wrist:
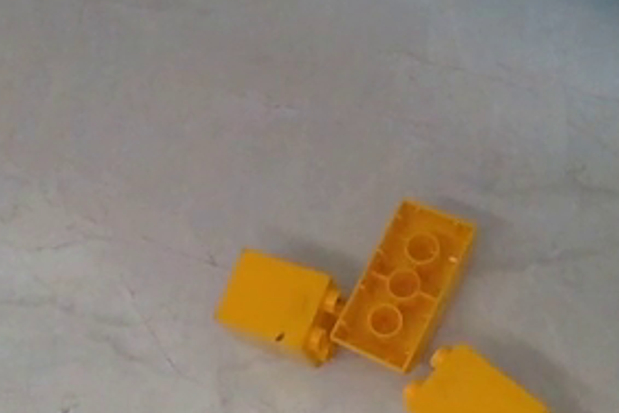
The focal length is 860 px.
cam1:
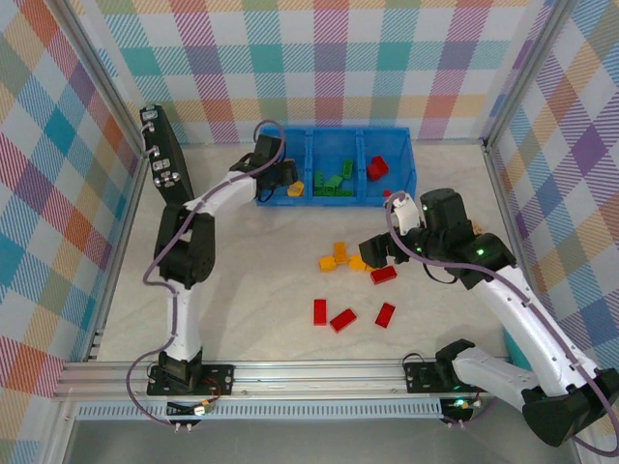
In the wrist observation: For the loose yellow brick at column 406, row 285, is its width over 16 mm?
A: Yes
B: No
A
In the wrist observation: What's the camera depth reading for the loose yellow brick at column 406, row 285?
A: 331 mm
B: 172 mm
A
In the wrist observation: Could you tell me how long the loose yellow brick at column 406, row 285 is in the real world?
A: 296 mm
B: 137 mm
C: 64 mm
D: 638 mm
C
